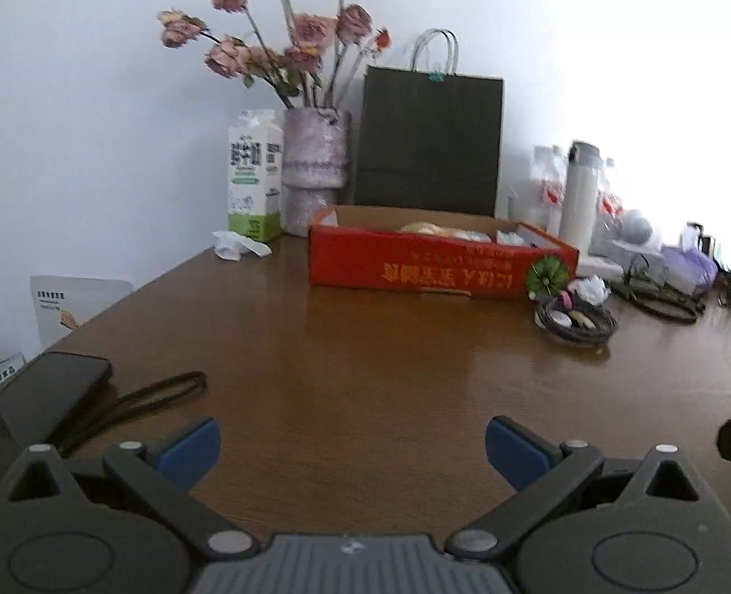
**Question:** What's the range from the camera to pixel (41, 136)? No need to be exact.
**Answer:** It's 83 centimetres away.

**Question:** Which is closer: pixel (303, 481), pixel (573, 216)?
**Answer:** It's pixel (303, 481).

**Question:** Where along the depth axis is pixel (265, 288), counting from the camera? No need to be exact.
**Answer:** I'd estimate 47 centimetres.

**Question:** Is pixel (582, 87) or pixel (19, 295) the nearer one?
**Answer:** Going with pixel (582, 87).

